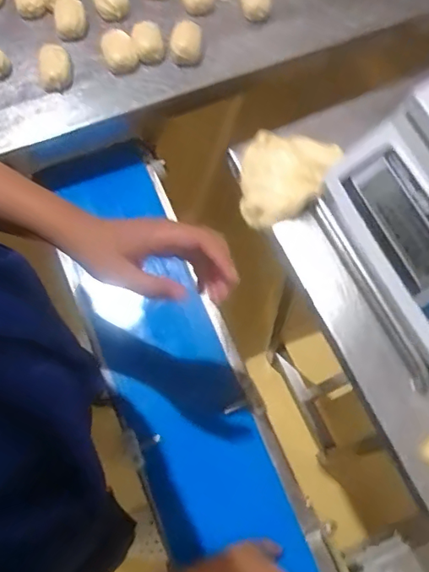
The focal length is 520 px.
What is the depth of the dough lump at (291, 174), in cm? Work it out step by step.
Endpoints: (239, 159), (341, 159)
Actual size ≈ 11.0 cm
Size in the image = 341 − 239 = 102 px
Distance = focal length × actual size / size in the image = 520 × 11.0 / 102 = 56.1 cm
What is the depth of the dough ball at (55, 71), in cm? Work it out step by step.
Endpoints: (55, 44), (55, 92)
Actual size ≈ 6.7 cm
Size in the image = 92 − 44 = 48 px
Distance = focal length × actual size / size in the image = 520 × 6.7 / 48 = 72.6 cm
